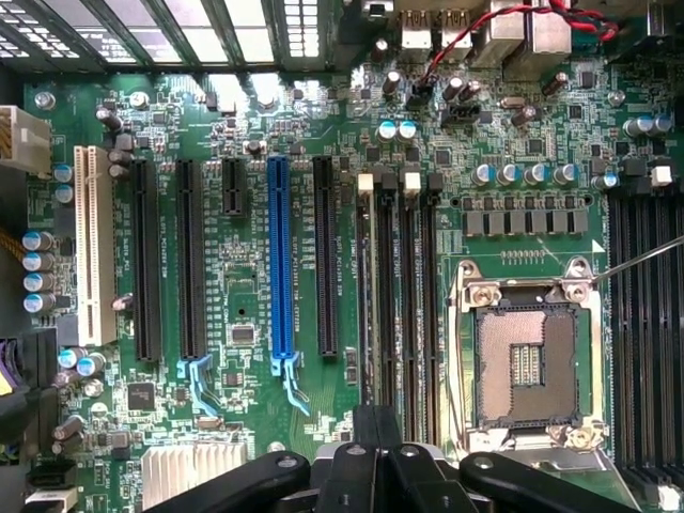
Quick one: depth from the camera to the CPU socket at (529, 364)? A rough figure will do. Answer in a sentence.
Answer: I'd estimate 0.20 m.
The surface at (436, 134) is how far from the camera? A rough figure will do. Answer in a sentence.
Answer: It's about 0.20 m away.
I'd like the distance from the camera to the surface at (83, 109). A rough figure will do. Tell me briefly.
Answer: About 0.19 m from the camera.
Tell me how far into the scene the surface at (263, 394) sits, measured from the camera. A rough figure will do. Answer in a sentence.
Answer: I'd say 0.20 m.
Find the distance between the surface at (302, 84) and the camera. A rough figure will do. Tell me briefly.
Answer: Looks like 0.20 m.
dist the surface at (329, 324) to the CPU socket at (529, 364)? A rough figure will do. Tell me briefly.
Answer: Somewhere around 0.10 m.
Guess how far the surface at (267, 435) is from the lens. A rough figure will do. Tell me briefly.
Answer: 0.20 m.
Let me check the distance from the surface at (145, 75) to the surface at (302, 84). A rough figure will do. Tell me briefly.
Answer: Around 0.07 m, point to point.
